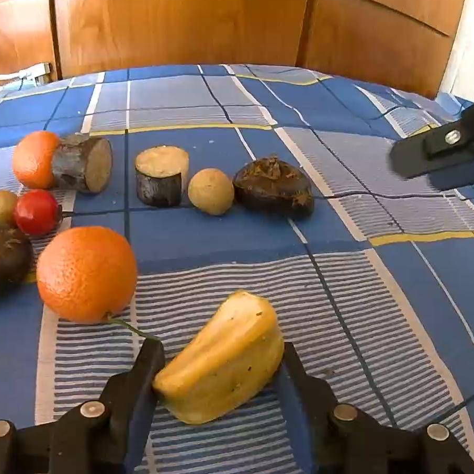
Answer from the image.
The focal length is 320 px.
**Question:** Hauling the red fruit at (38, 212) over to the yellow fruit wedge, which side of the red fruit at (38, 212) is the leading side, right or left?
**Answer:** right

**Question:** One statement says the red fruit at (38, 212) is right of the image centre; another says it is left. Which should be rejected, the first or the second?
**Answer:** the first

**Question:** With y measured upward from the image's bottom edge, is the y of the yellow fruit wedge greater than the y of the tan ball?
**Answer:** no

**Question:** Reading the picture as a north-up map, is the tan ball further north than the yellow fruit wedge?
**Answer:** yes

